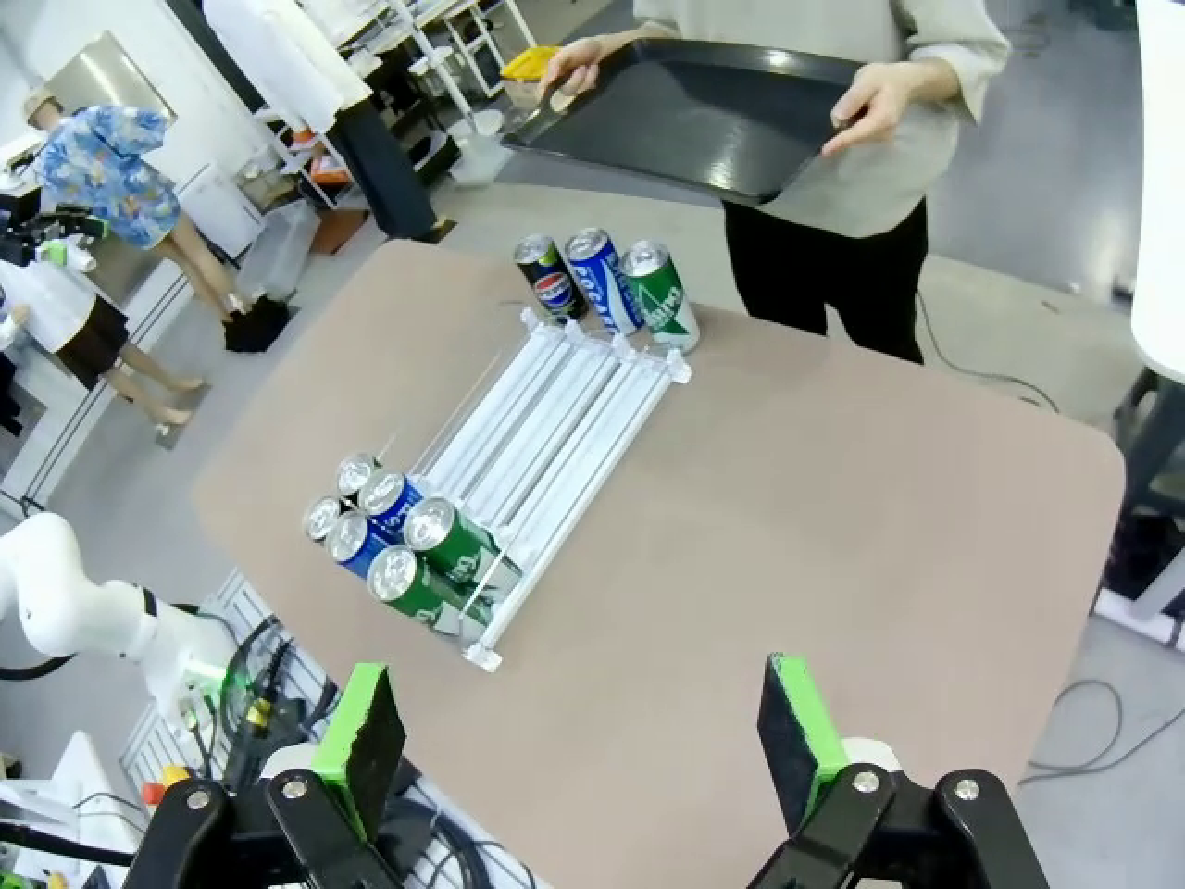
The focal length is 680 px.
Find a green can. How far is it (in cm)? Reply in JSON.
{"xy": [648, 267], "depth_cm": 65.1}
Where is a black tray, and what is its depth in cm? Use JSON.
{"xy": [723, 119], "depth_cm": 67.7}
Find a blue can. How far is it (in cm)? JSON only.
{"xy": [595, 260], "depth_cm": 69.4}
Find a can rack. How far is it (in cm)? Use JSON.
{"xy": [528, 449], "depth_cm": 75.2}
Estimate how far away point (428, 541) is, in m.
0.558
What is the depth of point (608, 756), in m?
0.547
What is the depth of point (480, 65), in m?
3.380
